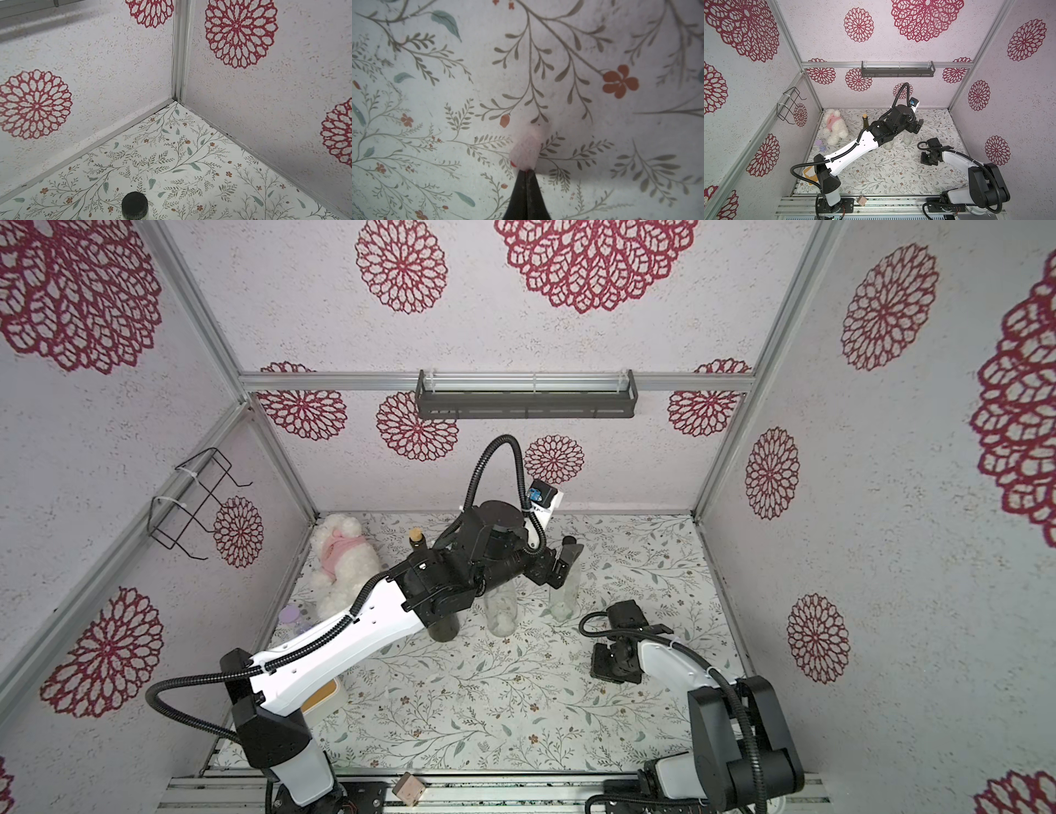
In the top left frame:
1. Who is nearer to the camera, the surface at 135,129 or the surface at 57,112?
surface at 57,112
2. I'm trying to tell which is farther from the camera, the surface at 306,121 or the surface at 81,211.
surface at 306,121
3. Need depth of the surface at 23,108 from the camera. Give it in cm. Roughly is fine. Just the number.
46
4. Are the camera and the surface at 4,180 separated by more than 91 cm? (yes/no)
no
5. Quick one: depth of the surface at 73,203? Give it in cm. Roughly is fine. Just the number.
48
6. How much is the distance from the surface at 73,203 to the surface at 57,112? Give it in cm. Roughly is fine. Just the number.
22
